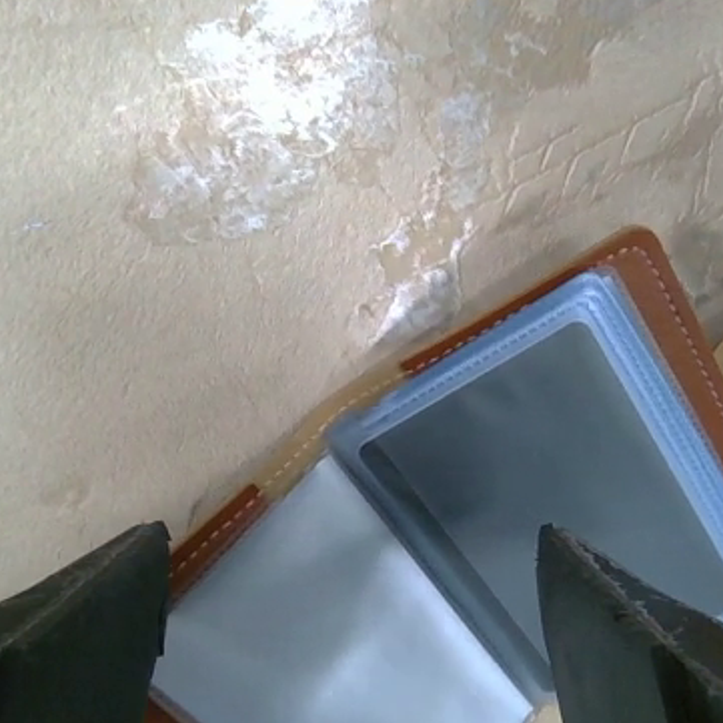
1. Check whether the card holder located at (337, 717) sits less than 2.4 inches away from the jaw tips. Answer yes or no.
yes
